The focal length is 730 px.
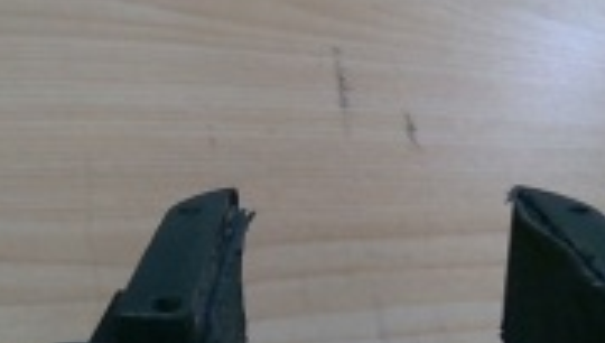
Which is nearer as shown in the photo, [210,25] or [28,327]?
[28,327]

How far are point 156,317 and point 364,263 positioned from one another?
13.2 centimetres

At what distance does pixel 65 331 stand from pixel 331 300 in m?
0.07

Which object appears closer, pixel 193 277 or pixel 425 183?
pixel 193 277

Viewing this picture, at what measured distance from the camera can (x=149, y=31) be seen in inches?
10.02

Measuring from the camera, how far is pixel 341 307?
19.0cm

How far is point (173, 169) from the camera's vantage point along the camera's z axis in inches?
8.45

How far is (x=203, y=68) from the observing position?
24.4cm

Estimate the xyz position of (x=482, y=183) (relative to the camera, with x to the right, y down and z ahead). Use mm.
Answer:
(55, 4, 224)

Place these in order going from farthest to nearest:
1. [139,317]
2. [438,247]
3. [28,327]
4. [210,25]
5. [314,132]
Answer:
[210,25] > [314,132] > [438,247] > [28,327] > [139,317]

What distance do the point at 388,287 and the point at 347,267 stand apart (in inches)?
0.48

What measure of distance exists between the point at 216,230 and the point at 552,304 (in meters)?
0.04

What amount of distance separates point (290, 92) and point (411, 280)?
0.08 meters

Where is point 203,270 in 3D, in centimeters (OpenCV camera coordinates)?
(-1.1, 1.1, 8.1)

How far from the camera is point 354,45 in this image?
0.855 ft

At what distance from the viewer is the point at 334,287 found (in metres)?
0.19

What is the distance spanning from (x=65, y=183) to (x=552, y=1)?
201mm

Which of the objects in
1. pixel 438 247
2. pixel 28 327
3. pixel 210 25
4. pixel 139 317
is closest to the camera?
pixel 139 317

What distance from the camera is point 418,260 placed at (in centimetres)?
20.2

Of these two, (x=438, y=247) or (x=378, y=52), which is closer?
(x=438, y=247)

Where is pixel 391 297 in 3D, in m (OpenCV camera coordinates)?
(0.024, 0.034, 0.193)

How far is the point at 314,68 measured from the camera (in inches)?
9.85

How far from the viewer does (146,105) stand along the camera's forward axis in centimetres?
23.1
